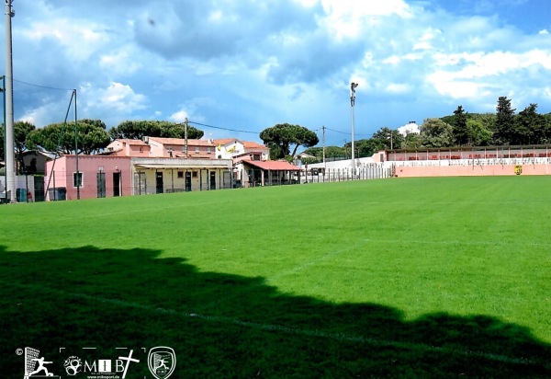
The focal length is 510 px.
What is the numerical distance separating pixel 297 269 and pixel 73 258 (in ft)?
14.3

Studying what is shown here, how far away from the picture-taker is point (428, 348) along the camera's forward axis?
467 centimetres

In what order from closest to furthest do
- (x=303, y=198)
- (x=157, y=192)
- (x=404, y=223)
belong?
(x=404, y=223)
(x=303, y=198)
(x=157, y=192)

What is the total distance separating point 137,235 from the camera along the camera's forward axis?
42.3ft

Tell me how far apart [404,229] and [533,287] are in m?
6.37

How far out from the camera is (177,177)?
54656 millimetres

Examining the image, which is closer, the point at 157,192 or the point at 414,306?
the point at 414,306

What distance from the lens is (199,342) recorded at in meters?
4.86

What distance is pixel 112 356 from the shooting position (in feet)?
14.9

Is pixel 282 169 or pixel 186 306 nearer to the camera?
pixel 186 306

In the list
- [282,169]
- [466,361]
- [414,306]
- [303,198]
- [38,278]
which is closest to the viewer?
[466,361]

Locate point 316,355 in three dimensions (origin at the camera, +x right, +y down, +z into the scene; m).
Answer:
(0.36, 1.47, 4.54)

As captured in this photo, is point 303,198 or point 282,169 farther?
point 282,169

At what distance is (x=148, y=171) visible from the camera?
51438 millimetres

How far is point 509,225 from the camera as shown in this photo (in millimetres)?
13586

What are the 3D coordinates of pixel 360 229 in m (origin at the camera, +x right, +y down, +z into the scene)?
(2.22, 1.04, 13.33)

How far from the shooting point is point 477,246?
10.3 m

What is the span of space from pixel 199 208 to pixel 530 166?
234ft

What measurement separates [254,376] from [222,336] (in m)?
1.02

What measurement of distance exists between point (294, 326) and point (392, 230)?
8191mm

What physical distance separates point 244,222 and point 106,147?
68.4 metres

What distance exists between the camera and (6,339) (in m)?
4.98

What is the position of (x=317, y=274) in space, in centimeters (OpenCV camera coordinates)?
(64, 131, 786)
